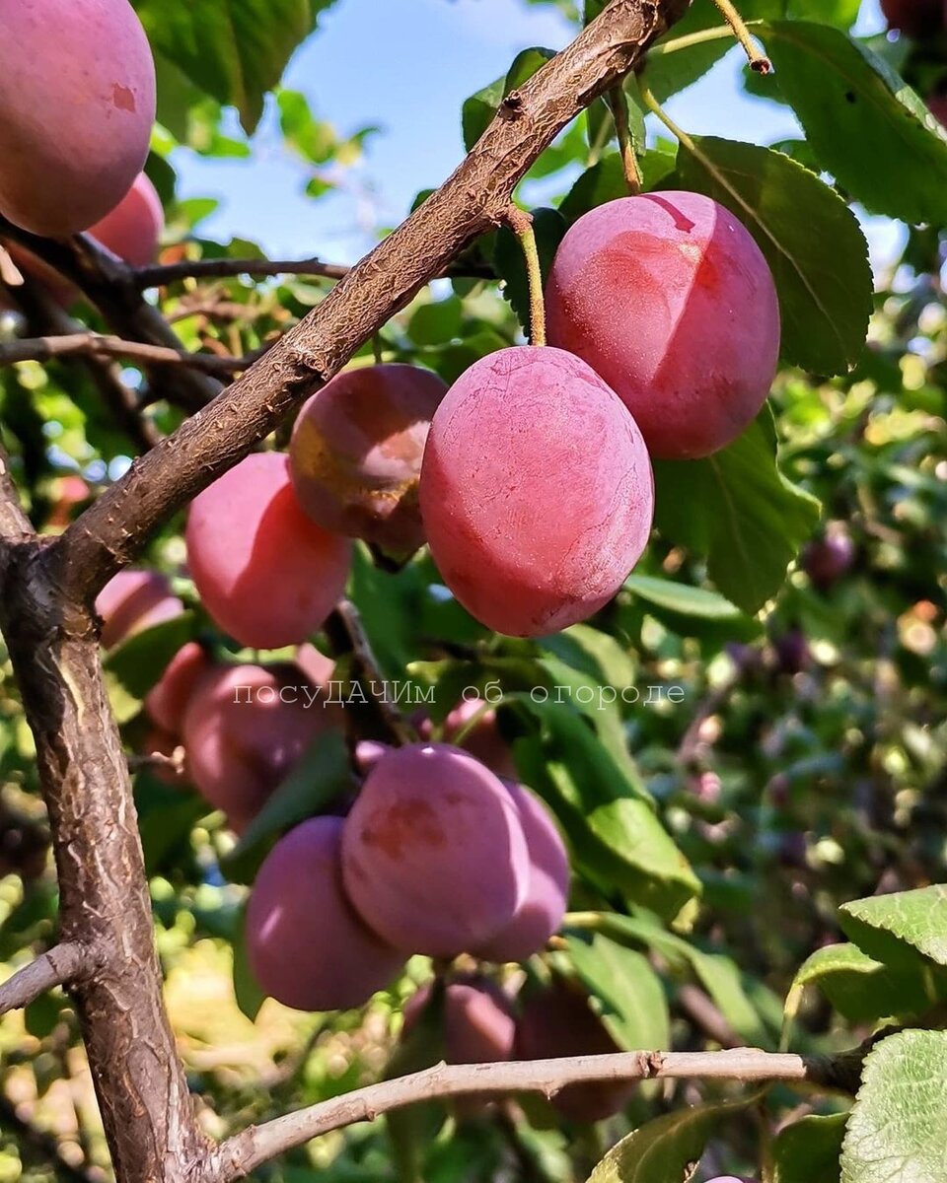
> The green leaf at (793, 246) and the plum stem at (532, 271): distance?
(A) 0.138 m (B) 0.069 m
B
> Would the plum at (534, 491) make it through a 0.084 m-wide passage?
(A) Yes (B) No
A
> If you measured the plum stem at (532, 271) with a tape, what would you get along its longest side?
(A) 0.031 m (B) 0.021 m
B
